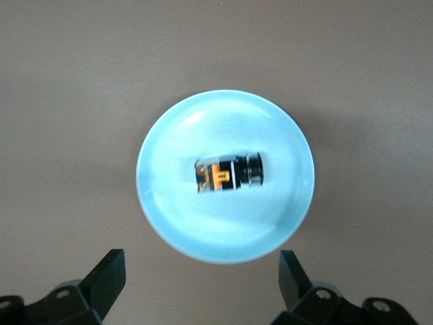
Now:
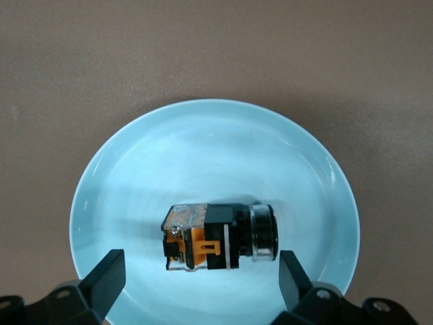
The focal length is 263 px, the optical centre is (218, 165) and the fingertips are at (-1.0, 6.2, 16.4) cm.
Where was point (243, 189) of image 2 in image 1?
[242, 146]
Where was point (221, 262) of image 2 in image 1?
[230, 185]
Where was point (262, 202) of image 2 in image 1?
[253, 152]
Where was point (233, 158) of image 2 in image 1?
[235, 127]
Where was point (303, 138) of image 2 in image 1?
[277, 112]
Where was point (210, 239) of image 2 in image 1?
[223, 171]
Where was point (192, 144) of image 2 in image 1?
[209, 119]
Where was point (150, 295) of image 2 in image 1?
[187, 210]
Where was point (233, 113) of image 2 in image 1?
[233, 98]
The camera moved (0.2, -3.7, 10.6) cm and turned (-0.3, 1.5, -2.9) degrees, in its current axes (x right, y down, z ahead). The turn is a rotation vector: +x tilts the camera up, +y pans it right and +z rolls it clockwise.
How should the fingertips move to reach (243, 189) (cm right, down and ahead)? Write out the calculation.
Match in image 1: (242, 146)
Lens distortion: small
Corrected for the turn = (242, 146) rotated by (0.3, -1.5, 2.9) degrees = (236, 146)
Shift in y = 146 - 189 = -43 px
Pixels from centre = 146 - 165 = -19 px
Depth = (focal length * move down - pixels from centre * move ahead) / shift = (263 * (-3.7) - (-19) * 10.6) / (-43) = (-973.1 - (-201.4)) / (-43) = -771.7 / (-43) = 17.9 cm
Right of the camera = (x - centre x) * depth / focal length = (243 - 218) * 17.9 / 263 = 1.7 cm
Down from the camera = (y - centre y) * depth / focal length = (189 - 165) * 17.9 / 263 = 1.6 cm
Offset = (right, down, depth) - fingertips = (1.7, 1.6, 17.9) - (-1.0, 6.2, 16.4) = (2.7, -4.6, 1.5) cm
Is that point where the fingertips would close? no
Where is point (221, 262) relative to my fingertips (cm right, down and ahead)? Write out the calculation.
Match in image 1: (230, 185)
Lens distortion: small
Corrected for the turn = (230, 185) rotated by (0.3, -1.5, 2.9) degrees = (222, 184)
Shift in y = 184 - 262 = -78 px
Pixels from centre = 184 - 165 = 19 px
Depth = (focal length * move down - pixels from centre * move ahead) / shift = (263 * (-3.7) - 19 * 10.6) / (-78) = (-973.1 - 201.4) / (-78) = -1174.5 / (-78) = 15.1 cm
Right of the camera = (x - centre x) * depth / focal length = (221 - 218) * 15.1 / 263 = 0.2 cm
Down from the camera = (y - centre y) * depth / focal length = (262 - 165) * 15.1 / 263 = 5.6 cm
Offset = (right, down, depth) - fingertips = (0.2, 5.6, 15.1) - (-1.0, 6.2, 16.4) = (1.2, -0.6, -1.3) cm
Is that point where the fingertips would close? yes
